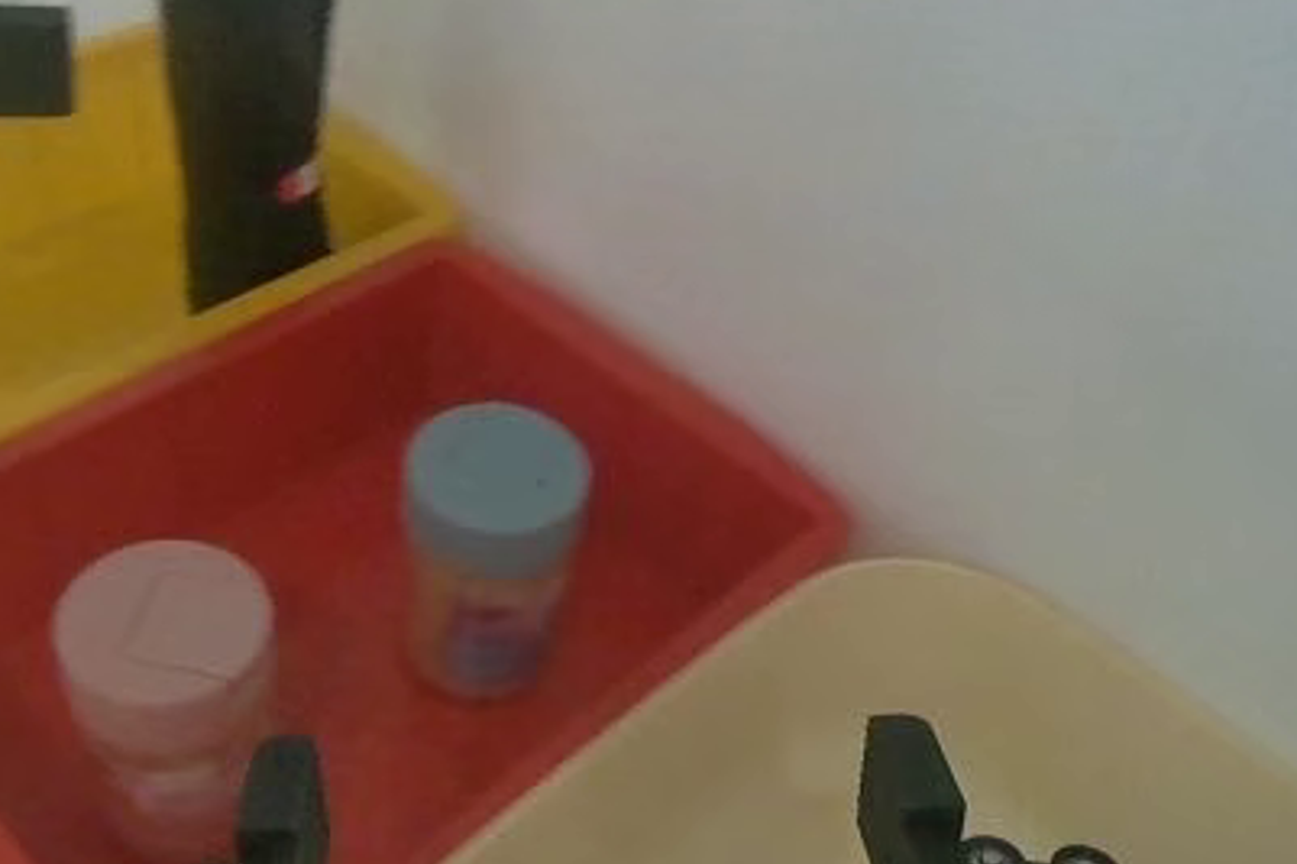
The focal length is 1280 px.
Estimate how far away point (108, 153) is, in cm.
51.1
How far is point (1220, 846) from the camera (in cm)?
32.6
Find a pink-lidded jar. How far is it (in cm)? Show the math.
Pixel: (166, 622)
Edge pixels: (69, 703), (266, 703)
Apparent size = 266 - 69 = 197 px
Physical size: about 4.4 cm
Distance from the camera = focal length * physical size / apparent size = 1280 * 4.4 / 197 = 28.6 cm
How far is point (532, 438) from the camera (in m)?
0.346
